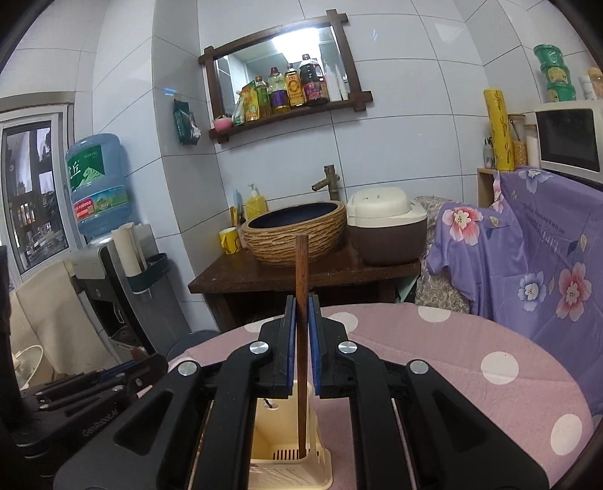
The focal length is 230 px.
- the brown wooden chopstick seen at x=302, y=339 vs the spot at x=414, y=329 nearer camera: brown wooden chopstick seen at x=302, y=339
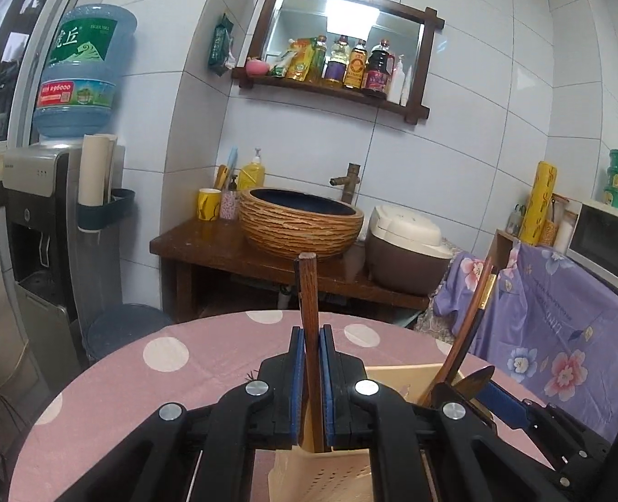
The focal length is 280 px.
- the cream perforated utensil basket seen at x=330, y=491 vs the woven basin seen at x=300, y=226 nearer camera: cream perforated utensil basket
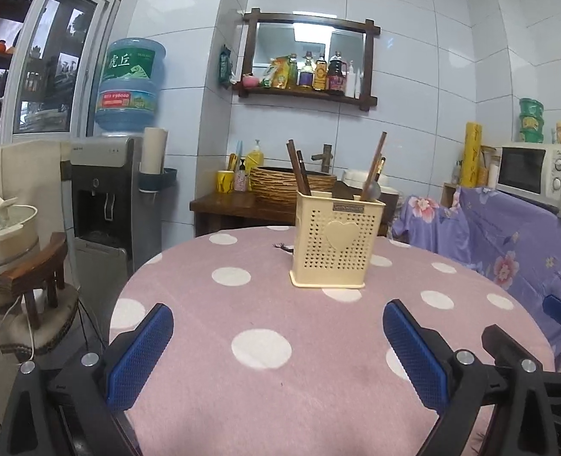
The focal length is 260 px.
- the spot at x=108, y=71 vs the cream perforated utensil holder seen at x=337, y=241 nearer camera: cream perforated utensil holder seen at x=337, y=241
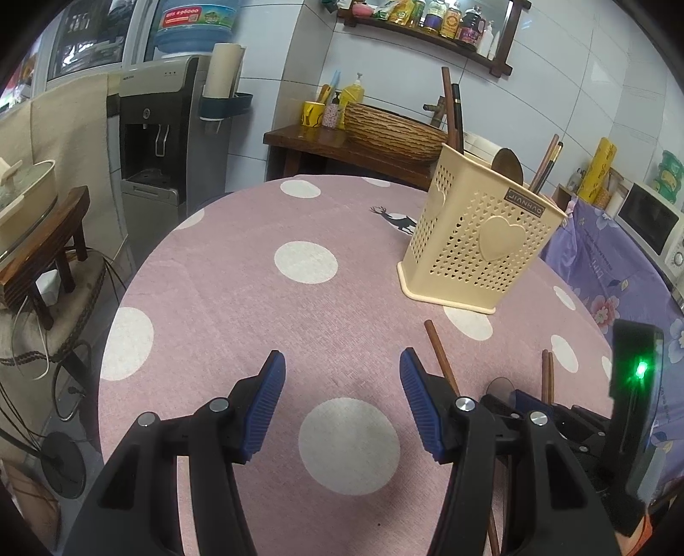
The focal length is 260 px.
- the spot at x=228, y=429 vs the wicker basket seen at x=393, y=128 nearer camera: spot at x=228, y=429
